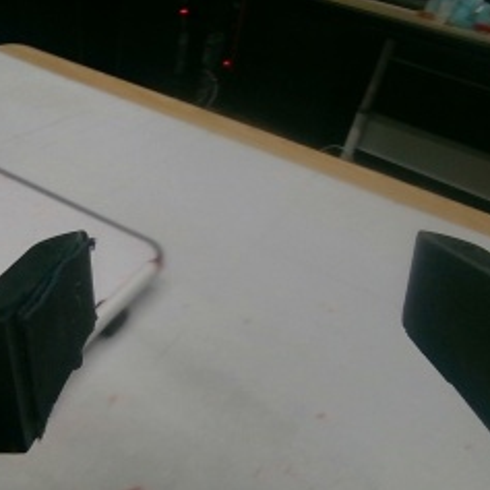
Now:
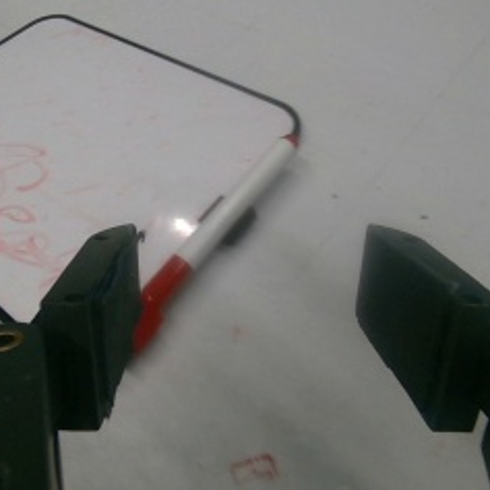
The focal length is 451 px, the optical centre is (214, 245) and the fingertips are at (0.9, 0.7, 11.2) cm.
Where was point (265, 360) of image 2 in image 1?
[135, 419]
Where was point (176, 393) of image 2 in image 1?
[63, 447]
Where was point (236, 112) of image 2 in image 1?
[114, 242]
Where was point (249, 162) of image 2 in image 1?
[122, 279]
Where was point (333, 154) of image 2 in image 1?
[184, 277]
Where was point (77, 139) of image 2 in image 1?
out of view
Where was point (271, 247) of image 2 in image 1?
[138, 339]
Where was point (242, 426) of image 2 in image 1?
[118, 469]
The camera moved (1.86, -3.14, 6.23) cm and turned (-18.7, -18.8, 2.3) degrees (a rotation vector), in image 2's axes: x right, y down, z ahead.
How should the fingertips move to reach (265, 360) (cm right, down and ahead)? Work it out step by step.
Match in image 1: (135, 419)
Lens distortion: small
Without the rotation = (135, 419) rotated by (18.7, 18.8, -2.3) degrees = (290, 263)
Shift in y = 263 - 360 = -97 px
Pixels from centre = 263 - 245 = 18 px
Depth = (focal length * move down - pixels from centre * move ahead) / shift = (451 * (-3.14) - 18 * 6.23) / (-97) = (-1416.14 - 112.14) / (-97) = -1528.28 / (-97) = 15.8 cm
Right of the camera = (x - centre x) * depth / focal length = (265 - 214) * 15.8 / 451 = 1.8 cm
Down from the camera = (y - centre y) * depth / focal length = (360 - 245) * 15.8 / 451 = 4.0 cm
From the fingertips = (right, down, depth) - fingertips = (1.8, 4.0, 15.8) - (0.9, 0.7, 11.2) = (0.9, 3.3, 4.6) cm
Between the fingers? no
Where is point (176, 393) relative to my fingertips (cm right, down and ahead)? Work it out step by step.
Match in image 1: (63, 447)
Lens distortion: small
Without the rotation = (63, 447) rotated by (18.7, 18.8, -2.3) degrees = (227, 284)
Shift in y = 284 - 393 = -109 px
Pixels from centre = 284 - 245 = 39 px
Depth = (focal length * move down - pixels from centre * move ahead) / shift = (451 * (-3.14) - 39 * 6.23) / (-109) = (-1416.14 - 242.97) / (-109) = -1659.11 / (-109) = 15.2 cm
Right of the camera = (x - centre x) * depth / focal length = (176 - 214) * 15.2 / 451 = -1.3 cm
Down from the camera = (y - centre y) * depth / focal length = (393 - 245) * 15.2 / 451 = 5.0 cm
From the fingertips = (right, down, depth) - fingertips = (-1.3, 5.0, 15.2) - (0.9, 0.7, 11.2) = (-2.2, 4.3, 4.0) cm
Between the fingers? no
